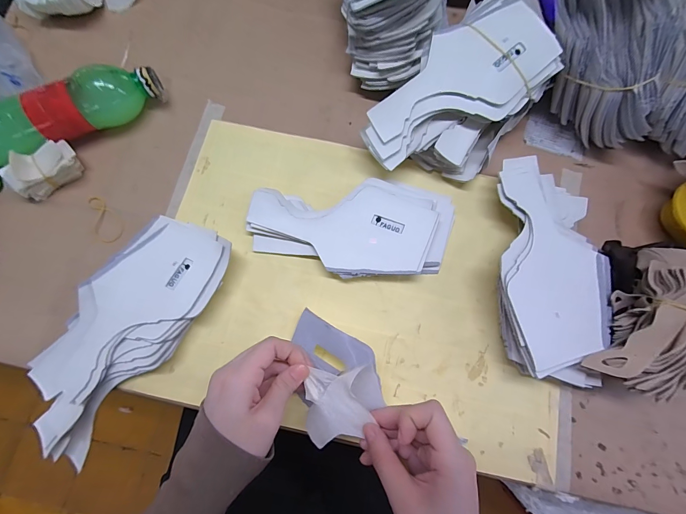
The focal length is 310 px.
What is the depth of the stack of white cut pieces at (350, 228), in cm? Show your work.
Endpoints: (246, 229), (453, 218)
Real span: about 22.6 cm
Span in the image = sqrt((453 - 246)^2 + (229 - 218)^2) = 207 px
Depth = focal length * real span / span in the image = 310 * 22.6 / 207 = 33.8 cm
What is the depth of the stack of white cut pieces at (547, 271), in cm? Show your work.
Endpoints: (533, 155), (538, 378)
Real span: about 23.2 cm
Span in the image = sqrt((538 - 533)^2 + (378 - 155)^2) = 223 px
Depth = focal length * real span / span in the image = 310 * 23.2 / 223 = 32.3 cm
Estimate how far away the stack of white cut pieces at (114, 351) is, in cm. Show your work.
Endpoints: (203, 227), (44, 458)
Real span: about 27.9 cm
Span in the image = sqrt((203 - 44)^2 + (458 - 227)^2) = 280 px
Depth = focal length * real span / span in the image = 310 * 27.9 / 280 = 30.9 cm
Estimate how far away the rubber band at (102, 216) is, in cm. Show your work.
Endpoints: (98, 197), (108, 243)
Real span: about 5.3 cm
Span in the image = sqrt((108 - 98)^2 + (243 - 197)^2) = 47 px
Depth = focal length * real span / span in the image = 310 * 5.3 / 47 = 35.0 cm
